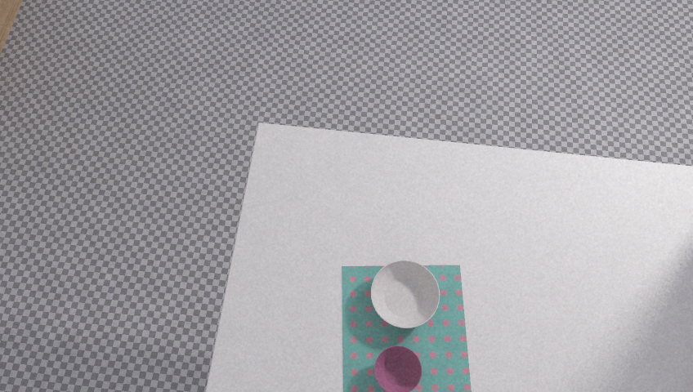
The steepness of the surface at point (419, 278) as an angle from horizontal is 40°.
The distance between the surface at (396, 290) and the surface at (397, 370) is 14.4cm.
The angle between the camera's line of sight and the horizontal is 67°.
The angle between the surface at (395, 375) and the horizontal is 0°.
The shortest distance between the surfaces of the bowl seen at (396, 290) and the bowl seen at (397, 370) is 3.1cm.
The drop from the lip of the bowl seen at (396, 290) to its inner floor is 3.2cm.
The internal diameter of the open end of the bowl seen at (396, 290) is 12.2cm.
